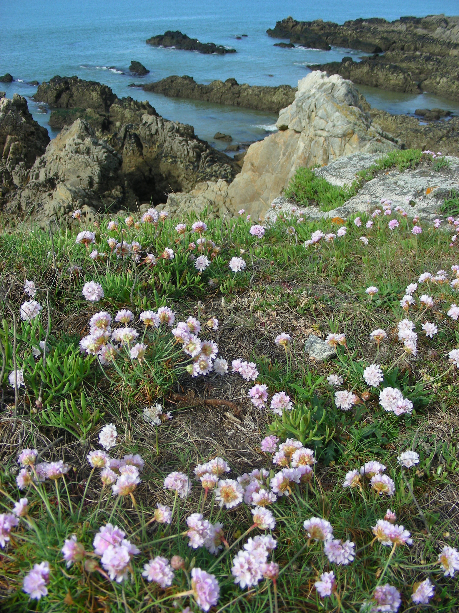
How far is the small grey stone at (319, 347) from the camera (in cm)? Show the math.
Endpoints: (307, 339), (333, 355)
Actual span ≈ 21.0 cm
Span in the image = sqrt((333 - 307)^2 + (355 - 339)^2) = 31 px
Focal length ≈ 410 px
Depth = focal length * actual span / span in the image = 410 * 21.0 / 31 = 277.7 cm
